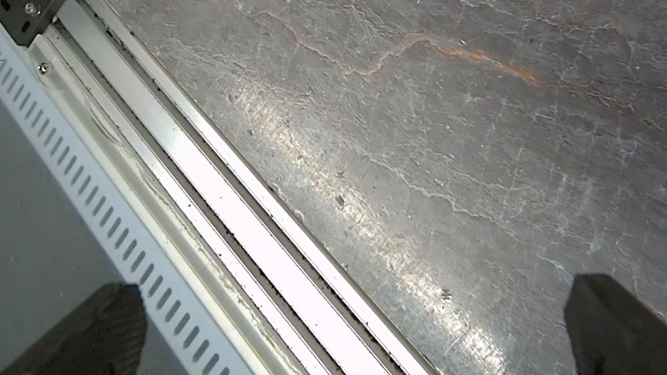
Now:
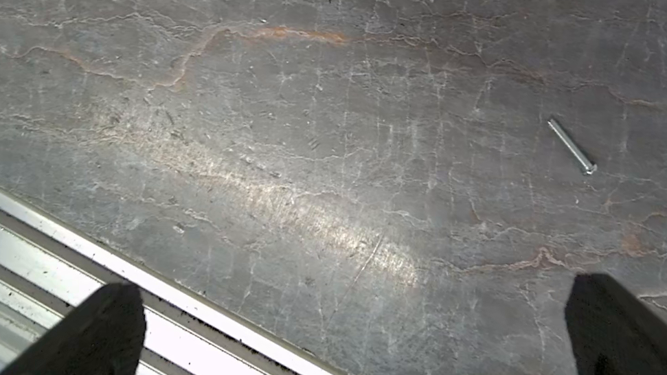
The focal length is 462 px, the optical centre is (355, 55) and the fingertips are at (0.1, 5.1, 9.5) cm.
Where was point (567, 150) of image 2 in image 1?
out of view
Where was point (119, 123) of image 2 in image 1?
[313, 94]
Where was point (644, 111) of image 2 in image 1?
out of view
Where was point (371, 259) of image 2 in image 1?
[512, 297]
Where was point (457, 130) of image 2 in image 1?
[635, 203]
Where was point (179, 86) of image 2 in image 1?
[372, 78]
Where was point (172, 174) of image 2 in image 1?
[346, 151]
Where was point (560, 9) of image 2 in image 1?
out of view
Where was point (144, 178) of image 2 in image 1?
[322, 146]
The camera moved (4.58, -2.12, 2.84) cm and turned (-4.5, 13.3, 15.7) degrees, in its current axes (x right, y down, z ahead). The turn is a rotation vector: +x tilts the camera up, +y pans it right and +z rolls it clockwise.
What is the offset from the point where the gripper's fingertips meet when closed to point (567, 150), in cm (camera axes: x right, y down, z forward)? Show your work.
Same point in image 1: out of view, so can't triangulate
Depth by eye ≈ 25.1 cm
Right of the camera ≈ 11.6 cm
Down from the camera ≈ 4.9 cm
From the fingertips = (right, down, depth) − fingertips = (11.6, 4.9, 25.1) − (0.1, 5.1, 9.5) = (11.5, -0.2, 15.6) cm
If I closed now, would that point be between the fingertips? no
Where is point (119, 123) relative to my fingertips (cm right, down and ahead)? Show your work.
Same point in image 1: (313, 94)
Lens distortion: small
With the camera's turn undone = (313, 94) rotated by (4.5, -13.3, -15.7) degrees = (210, 84)
Disparity in x = 210 − 119 = 91 px
Pixels from centre = 210 − 355 = -145 px
Depth = (focal length × move right − pixels from centre × move ahead) ÷ disparity = (462 × 4.58 − (-145) × 2.84) ÷ 91 = (2115.96 − (-411.8)) ÷ 91 = 2527.76 ÷ 91 = 27.8 cm
Right of the camera ≈ -14.2 cm
Down from the camera ≈ 3.9 cm
From the fingertips = (right, down, depth) − fingertips = (-14.2, 3.9, 27.8) − (0.1, 5.1, 9.5) = (-14.3, -1.2, 18.3) cm
If I closed now, would that point be between the fingertips? no
